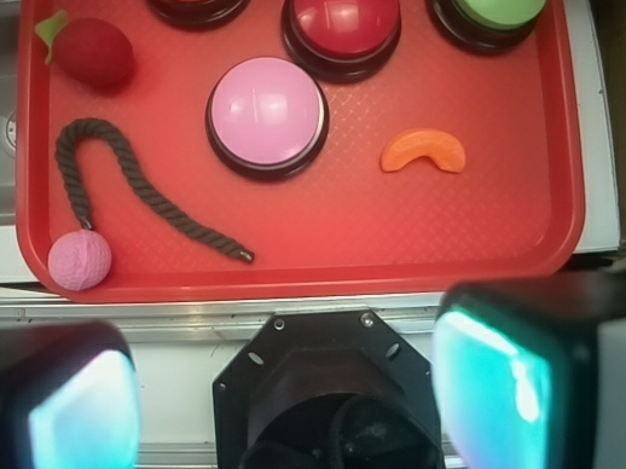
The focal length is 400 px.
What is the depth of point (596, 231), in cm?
29.8
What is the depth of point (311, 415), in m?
0.198
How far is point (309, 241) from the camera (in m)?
0.291
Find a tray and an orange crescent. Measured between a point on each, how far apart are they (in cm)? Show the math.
Tray: at (503, 245), depth ~ 29.4 cm
Orange crescent: at (423, 152), depth ~ 28.5 cm
Difference across the image ~ 9.4 cm
Depth difference = 29.4 - 28.5 = 0.9 cm
Straight-line distance = sqrt(difference across the image**2 + depth difference**2) = sqrt(9.4**2 + 0.9**2) = 9.4 cm
